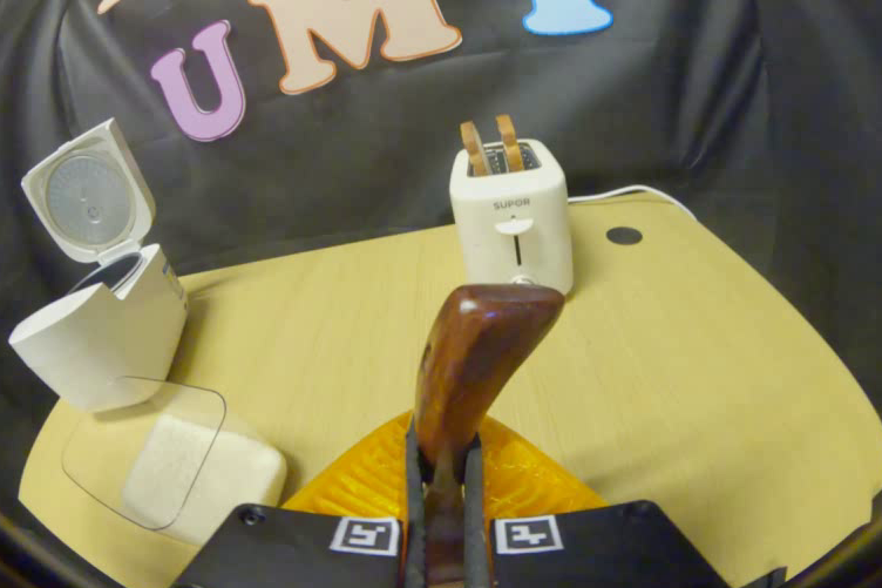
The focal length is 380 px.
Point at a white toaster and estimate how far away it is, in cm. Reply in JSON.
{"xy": [511, 207], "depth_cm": 37.4}
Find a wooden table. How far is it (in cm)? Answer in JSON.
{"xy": [726, 383], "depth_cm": 27.4}
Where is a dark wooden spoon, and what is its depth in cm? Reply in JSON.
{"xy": [474, 359], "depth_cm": 8.4}
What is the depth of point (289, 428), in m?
0.331
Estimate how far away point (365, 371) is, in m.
0.397
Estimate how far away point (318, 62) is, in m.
0.600
